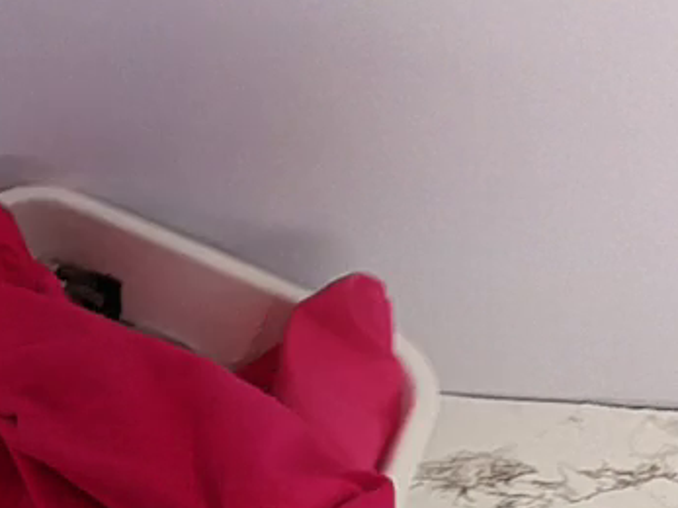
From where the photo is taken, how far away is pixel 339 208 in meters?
0.391

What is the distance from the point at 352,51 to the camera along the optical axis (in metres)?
0.320

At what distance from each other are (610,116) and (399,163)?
0.407ft

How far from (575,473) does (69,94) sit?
45.7 cm

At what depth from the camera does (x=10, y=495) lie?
229 millimetres

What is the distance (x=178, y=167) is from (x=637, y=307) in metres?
0.341

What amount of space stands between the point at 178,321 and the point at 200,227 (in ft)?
0.195

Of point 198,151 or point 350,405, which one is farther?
point 198,151

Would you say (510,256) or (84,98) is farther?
(510,256)

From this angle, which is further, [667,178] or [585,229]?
[585,229]

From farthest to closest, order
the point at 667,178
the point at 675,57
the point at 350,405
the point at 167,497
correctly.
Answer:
1. the point at 667,178
2. the point at 675,57
3. the point at 350,405
4. the point at 167,497

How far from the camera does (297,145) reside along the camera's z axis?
359 mm

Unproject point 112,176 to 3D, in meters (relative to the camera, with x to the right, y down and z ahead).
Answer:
(-0.133, -0.046, 0.370)

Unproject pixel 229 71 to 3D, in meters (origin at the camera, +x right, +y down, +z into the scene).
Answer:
(-0.055, -0.094, 0.326)

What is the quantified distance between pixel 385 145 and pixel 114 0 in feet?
0.535

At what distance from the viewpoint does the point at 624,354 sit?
50.0 centimetres

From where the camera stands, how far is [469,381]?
51.7 centimetres

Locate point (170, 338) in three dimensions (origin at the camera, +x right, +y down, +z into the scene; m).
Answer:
(-0.103, 0.052, 0.393)

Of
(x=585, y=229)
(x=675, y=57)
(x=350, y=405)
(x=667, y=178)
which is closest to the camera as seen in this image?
(x=350, y=405)

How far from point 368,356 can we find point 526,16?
0.606ft

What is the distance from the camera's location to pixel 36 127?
0.343 m

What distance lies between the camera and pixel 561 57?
322 millimetres

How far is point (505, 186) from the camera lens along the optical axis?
1.252 feet
